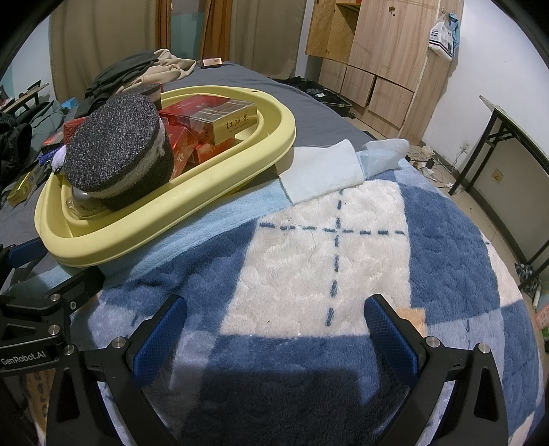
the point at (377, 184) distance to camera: 17.4 cm
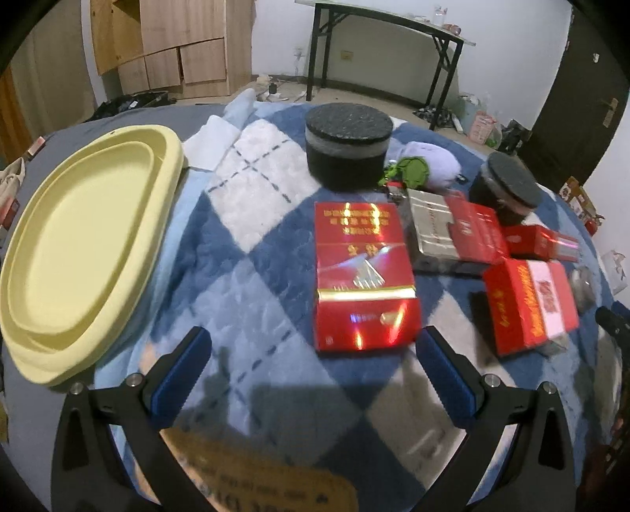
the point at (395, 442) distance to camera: 10.7 cm
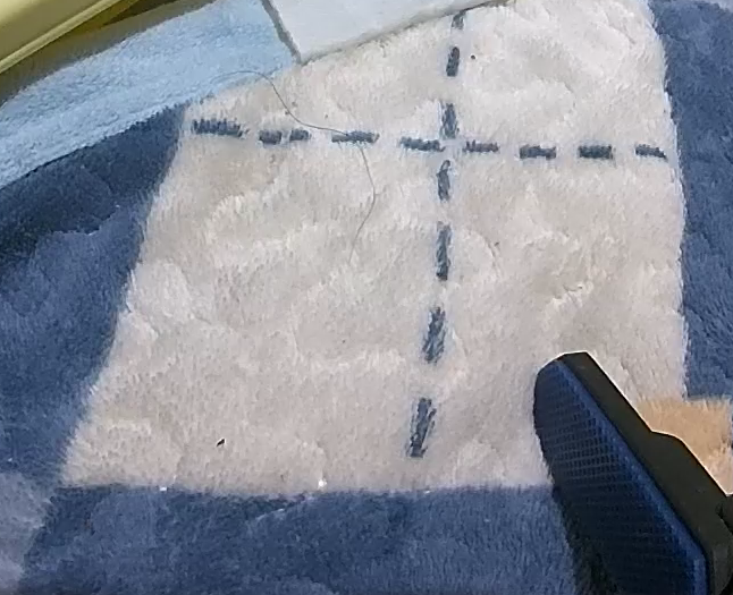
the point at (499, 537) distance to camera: 11.1 cm
